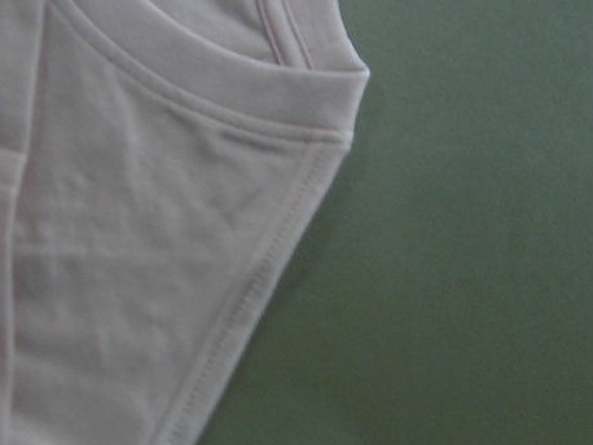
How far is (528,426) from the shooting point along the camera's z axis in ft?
0.65

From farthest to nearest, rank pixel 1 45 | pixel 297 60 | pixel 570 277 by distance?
pixel 570 277
pixel 297 60
pixel 1 45

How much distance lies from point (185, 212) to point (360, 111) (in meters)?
0.06

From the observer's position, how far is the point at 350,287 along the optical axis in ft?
0.60

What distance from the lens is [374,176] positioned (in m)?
0.18

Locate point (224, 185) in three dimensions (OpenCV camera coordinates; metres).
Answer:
(-0.021, -0.011, 0.171)

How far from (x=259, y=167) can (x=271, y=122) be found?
0.01 m

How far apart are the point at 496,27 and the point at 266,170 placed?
0.09 metres

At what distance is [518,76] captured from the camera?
7.70 inches

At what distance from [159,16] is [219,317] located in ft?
0.29

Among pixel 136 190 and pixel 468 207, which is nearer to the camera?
pixel 136 190

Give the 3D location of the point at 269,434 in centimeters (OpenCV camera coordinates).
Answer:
(-0.8, 6.1, 17.7)

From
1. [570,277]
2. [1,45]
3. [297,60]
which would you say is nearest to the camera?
[1,45]

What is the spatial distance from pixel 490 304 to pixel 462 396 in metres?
0.03

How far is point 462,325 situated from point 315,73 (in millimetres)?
90

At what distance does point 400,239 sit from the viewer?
18.6cm

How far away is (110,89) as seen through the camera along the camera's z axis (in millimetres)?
163

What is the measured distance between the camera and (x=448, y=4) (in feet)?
0.62

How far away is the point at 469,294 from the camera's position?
0.19m

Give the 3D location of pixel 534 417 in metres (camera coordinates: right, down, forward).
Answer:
(0.075, 0.062, 0.199)

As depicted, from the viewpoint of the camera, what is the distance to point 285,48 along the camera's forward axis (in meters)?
0.17

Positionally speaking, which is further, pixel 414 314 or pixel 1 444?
pixel 414 314

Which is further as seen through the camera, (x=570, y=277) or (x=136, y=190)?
(x=570, y=277)
